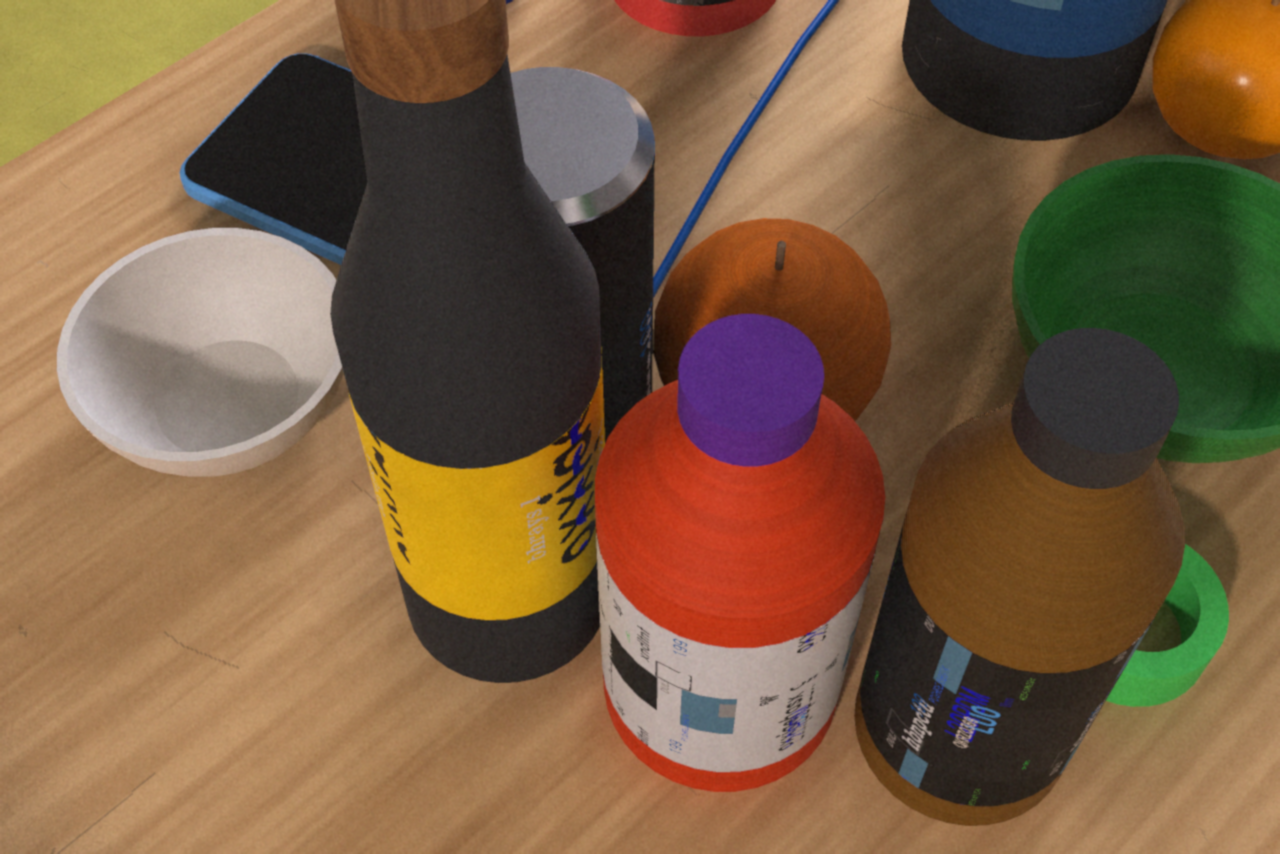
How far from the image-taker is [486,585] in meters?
0.406

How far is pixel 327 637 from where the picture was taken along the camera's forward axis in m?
0.463

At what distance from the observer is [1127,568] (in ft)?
1.087

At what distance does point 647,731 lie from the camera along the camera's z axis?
42.1 centimetres

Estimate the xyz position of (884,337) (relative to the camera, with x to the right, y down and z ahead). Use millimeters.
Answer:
(71, -26, 466)

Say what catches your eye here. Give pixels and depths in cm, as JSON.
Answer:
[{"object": "bowl", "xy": [203, 352], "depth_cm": 51.5}]

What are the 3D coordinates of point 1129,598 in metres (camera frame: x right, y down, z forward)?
(0.103, 0.036, 0.336)

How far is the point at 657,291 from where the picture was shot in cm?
53.1

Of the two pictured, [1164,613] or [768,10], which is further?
[768,10]

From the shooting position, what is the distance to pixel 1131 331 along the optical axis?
519 mm

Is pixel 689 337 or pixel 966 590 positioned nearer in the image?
pixel 966 590

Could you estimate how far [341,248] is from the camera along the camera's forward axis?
53.3 centimetres

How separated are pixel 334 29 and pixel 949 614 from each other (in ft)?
1.202

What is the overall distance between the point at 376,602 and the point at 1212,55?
32.3 cm

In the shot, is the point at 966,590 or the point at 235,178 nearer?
the point at 966,590

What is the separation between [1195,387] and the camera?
1.663 feet

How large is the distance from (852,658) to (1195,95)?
0.753 ft

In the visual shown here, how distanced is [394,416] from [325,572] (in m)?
0.140
